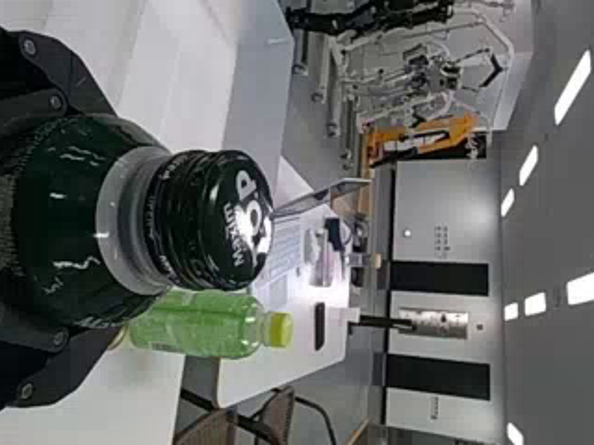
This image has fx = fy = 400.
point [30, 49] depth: 11 centimeters
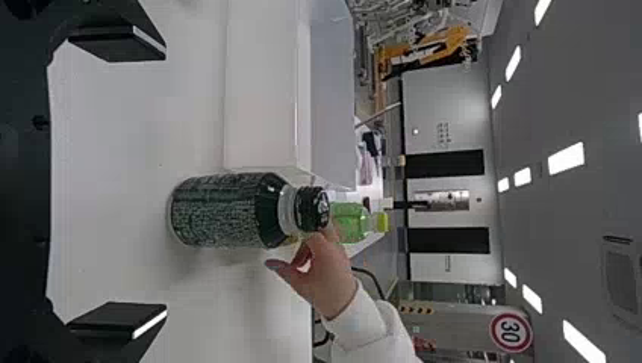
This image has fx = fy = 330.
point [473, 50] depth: 557 centimeters
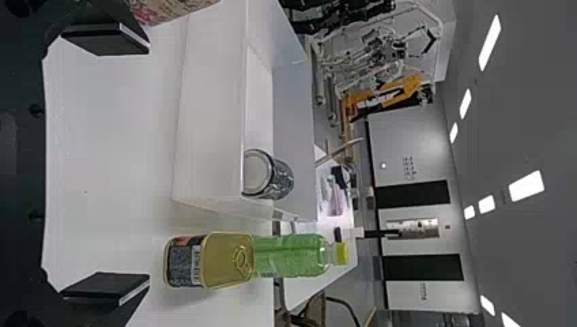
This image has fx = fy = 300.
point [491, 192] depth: 507 centimeters
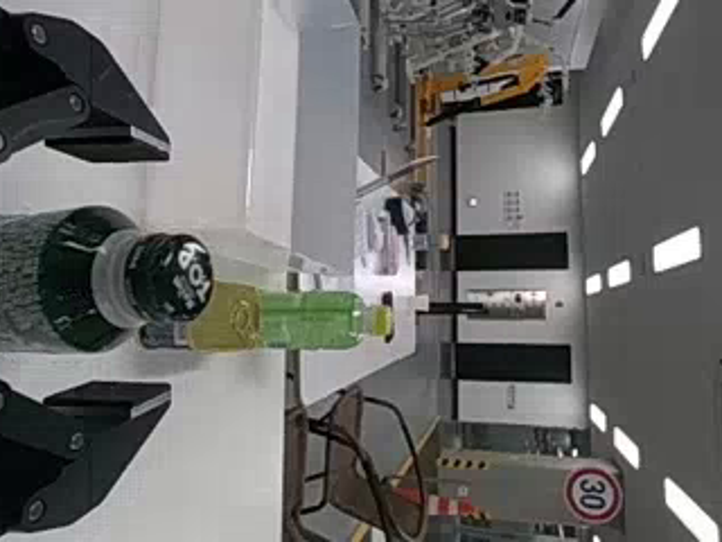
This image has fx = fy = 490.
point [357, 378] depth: 122 centimeters
